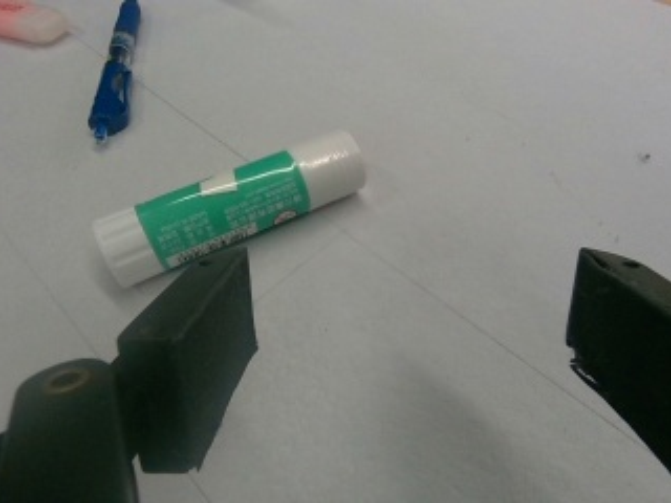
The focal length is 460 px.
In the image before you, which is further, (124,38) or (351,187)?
(124,38)

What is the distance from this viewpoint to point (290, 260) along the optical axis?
0.173 metres

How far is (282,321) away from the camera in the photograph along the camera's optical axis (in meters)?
0.157

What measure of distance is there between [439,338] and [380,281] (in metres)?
0.030

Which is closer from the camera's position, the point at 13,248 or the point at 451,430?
the point at 451,430

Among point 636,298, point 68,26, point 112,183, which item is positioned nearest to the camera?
point 636,298

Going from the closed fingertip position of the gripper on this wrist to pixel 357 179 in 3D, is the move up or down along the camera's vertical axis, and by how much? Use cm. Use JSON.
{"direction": "up", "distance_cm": 3.5}

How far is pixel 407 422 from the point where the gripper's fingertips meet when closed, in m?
0.050

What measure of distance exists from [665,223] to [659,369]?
0.460 ft

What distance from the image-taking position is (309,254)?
17.4 cm

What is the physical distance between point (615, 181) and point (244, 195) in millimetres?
159

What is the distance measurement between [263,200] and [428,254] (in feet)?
0.212

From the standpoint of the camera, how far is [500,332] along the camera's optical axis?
15.0 centimetres

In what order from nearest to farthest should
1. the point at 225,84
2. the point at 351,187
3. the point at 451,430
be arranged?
the point at 451,430 → the point at 351,187 → the point at 225,84

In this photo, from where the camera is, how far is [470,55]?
25.9 cm

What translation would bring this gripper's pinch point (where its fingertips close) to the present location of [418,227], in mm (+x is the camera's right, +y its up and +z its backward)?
(16, 16, -69)

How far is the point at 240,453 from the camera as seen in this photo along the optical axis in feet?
0.433

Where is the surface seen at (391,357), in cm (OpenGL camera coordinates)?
(1.8, -3.4, -14.7)

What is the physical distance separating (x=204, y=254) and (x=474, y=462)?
0.111 meters

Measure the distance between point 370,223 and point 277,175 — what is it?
0.041 meters

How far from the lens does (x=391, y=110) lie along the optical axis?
229mm

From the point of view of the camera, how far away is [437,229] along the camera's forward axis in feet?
0.589

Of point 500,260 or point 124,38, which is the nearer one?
point 500,260

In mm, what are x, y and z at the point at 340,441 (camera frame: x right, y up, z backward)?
(2, -55, -132)

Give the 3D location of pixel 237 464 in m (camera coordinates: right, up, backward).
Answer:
(-0.027, -0.060, -0.130)

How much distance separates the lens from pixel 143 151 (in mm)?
216

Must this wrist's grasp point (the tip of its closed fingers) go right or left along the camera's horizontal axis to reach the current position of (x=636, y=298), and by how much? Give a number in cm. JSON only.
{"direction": "right", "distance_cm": 3.3}
